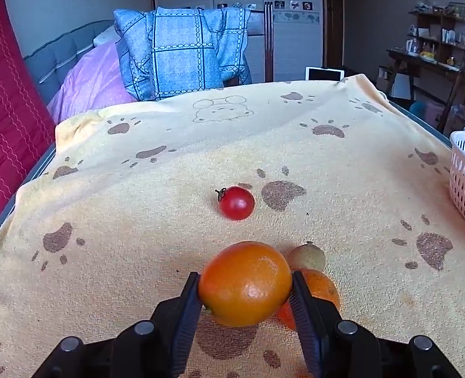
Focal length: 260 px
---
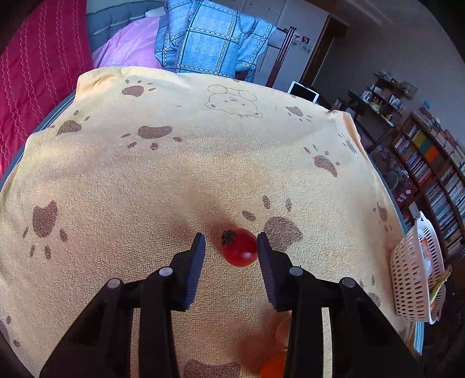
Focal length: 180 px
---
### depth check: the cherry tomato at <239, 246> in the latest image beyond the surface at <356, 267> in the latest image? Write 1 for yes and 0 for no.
0

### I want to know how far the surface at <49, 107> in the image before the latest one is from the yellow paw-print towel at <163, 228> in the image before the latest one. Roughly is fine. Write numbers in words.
one thousand two hundred eighty-eight millimetres

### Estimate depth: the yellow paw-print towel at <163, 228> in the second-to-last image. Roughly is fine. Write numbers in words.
two hundred twenty-five millimetres

